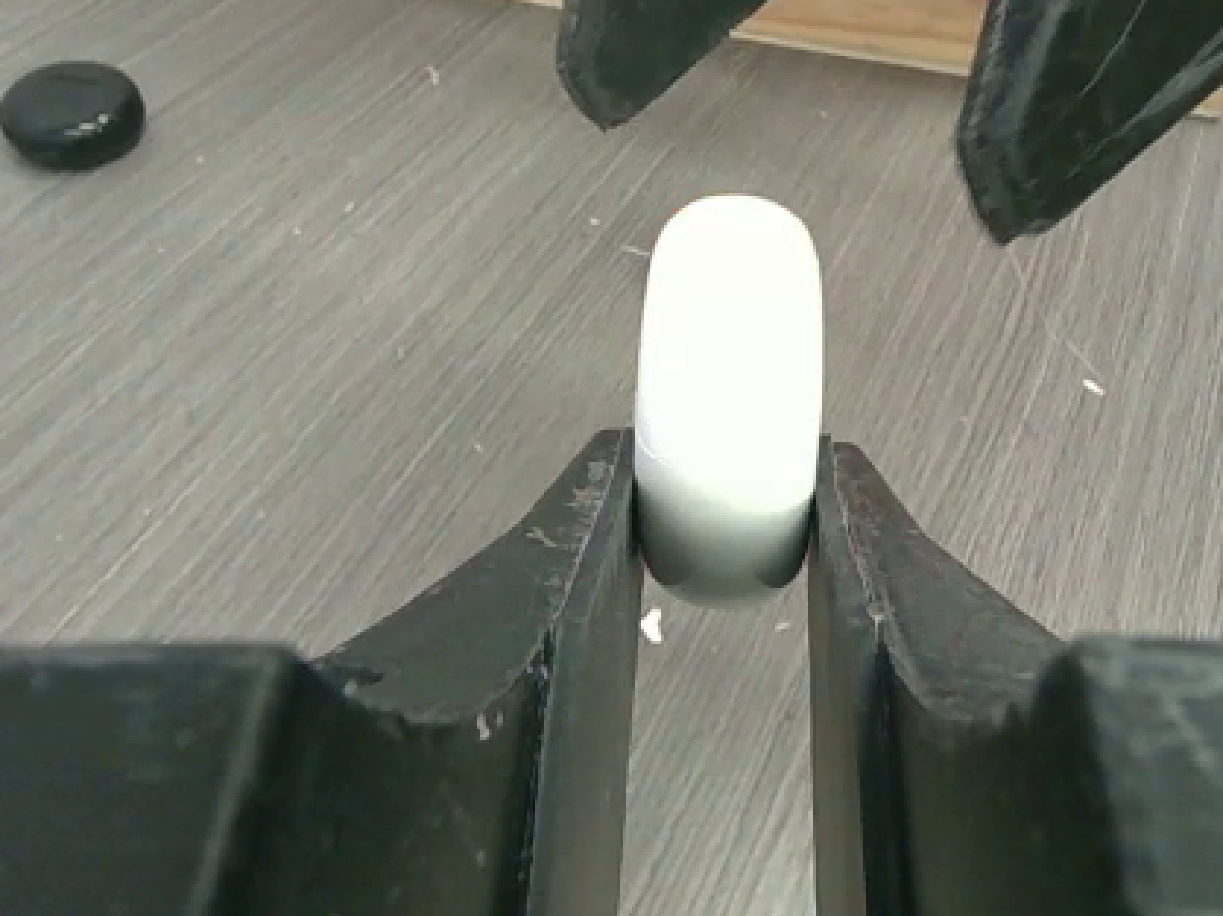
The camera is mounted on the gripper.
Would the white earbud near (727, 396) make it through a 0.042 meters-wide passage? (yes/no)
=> yes
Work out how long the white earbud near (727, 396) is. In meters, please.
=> 0.046 meters
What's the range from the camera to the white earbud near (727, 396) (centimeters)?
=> 11.8 centimeters
